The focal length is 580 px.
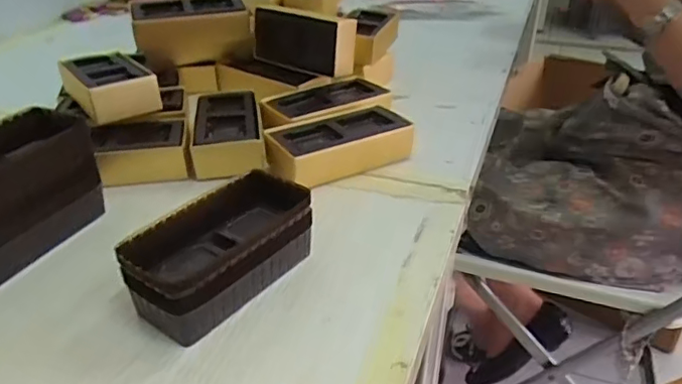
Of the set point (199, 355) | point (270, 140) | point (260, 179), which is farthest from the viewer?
point (270, 140)

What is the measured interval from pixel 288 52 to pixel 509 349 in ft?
2.42

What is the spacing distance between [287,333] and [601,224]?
59.1cm

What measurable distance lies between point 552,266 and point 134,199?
60.3cm

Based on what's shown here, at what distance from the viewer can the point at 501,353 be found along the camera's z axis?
108.4 cm

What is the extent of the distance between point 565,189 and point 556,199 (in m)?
0.02

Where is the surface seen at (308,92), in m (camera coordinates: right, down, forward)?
(-0.031, -0.096, 0.557)

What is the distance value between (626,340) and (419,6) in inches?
23.40

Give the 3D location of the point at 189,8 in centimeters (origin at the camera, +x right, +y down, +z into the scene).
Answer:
(-15.5, -18.8, 59.4)

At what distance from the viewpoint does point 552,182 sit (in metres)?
0.83

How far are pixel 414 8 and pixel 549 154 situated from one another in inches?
12.31

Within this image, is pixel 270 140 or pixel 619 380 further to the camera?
pixel 619 380

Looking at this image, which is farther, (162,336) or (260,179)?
(260,179)

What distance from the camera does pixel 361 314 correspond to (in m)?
0.34

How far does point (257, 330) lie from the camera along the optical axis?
1.096 feet

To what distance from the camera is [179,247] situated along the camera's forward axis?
1.135 ft

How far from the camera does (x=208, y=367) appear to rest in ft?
1.04

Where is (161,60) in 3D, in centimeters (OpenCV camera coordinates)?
(-18.6, -13.6, 59.9)

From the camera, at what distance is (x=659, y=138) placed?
2.587ft

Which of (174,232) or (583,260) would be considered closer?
(174,232)

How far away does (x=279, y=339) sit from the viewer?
1.089 ft

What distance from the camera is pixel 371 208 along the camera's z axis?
44.2 cm

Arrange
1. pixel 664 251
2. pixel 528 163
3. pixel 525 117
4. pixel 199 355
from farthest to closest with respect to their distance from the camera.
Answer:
pixel 525 117
pixel 528 163
pixel 664 251
pixel 199 355
